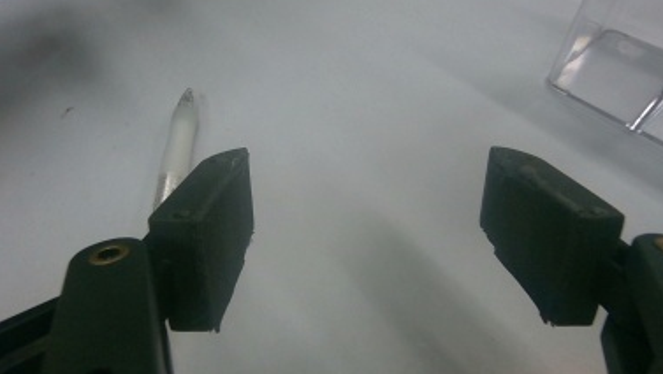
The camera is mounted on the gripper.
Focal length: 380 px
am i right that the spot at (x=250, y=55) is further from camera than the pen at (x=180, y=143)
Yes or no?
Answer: yes
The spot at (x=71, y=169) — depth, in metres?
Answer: about 0.179 m
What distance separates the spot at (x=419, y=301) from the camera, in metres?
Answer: about 0.132 m
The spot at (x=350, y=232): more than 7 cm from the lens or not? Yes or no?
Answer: yes
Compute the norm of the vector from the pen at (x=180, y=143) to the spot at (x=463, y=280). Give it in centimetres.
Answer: about 13.4 cm
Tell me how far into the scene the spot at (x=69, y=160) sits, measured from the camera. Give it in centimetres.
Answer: about 18.2 cm
